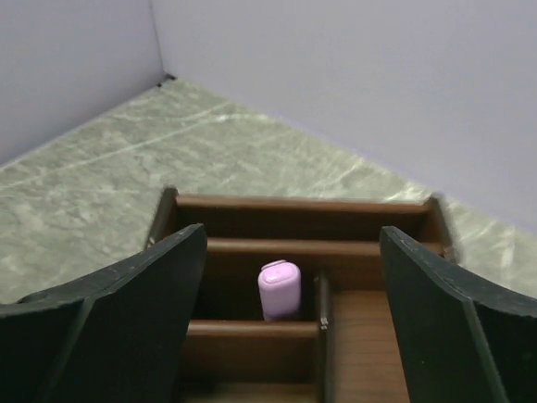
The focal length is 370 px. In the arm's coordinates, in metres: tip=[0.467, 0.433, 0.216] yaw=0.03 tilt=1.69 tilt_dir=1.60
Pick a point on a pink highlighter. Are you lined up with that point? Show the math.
Pink highlighter: at (279, 280)
Going straight down, the gripper lands at: (289, 337)
Offset right in the image ~ -0.006 m
Offset up in the image ~ 0.020 m
Image right, in the arm's axes = (cos(yaw), sin(yaw)) = (cos(0.03), sin(0.03)) = (1.000, 0.030)
Image up, in the arm's axes = (-sin(yaw), cos(yaw)) = (-0.030, 1.000)
Move = offset right * image right + offset up * image up = -0.006 * (1.000, 0.030) + 0.020 * (-0.030, 1.000) = (-0.007, 0.020) m
Target = tip + move = (0.467, 0.433) + (-0.007, 0.020) = (0.460, 0.453) m
Distance to move = sqrt((-0.007)**2 + 0.020**2) = 0.021 m
Lined up (within 0.02 m)? 0.021 >= 0.02, so no
